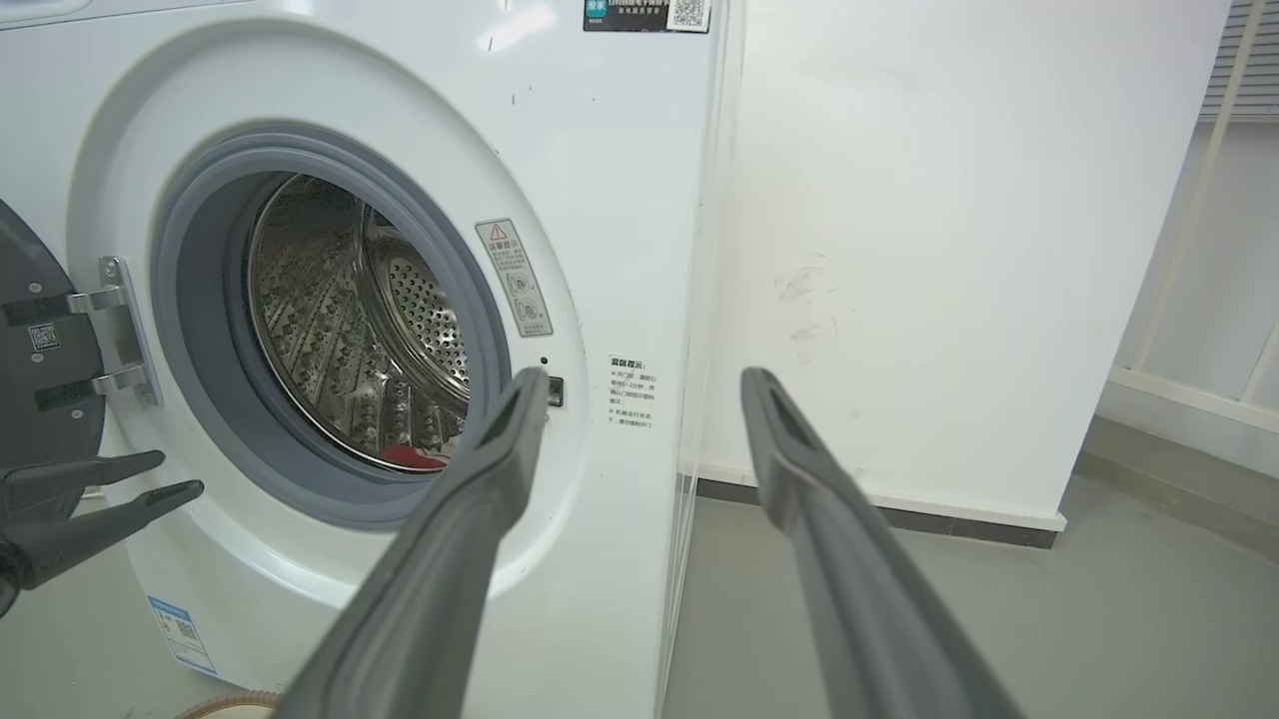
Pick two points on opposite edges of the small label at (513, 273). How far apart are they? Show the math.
Actual size ≈ 8.2 cm
Opposite edges: (492, 221), (539, 334)
Apparent size = sqrt((539 - 492)^2 + (334 - 221)^2) = 122 px
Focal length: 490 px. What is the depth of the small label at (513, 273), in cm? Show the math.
Depth = focal length * actual size / apparent size = 490 * 8.2 / 122 = 32.9 cm
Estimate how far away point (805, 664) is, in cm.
66.5
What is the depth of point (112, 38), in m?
0.328
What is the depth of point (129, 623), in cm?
66.0
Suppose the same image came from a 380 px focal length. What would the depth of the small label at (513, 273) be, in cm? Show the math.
Depth = focal length * actual size / apparent size = 380 * 8.2 / 122 = 25.5 cm
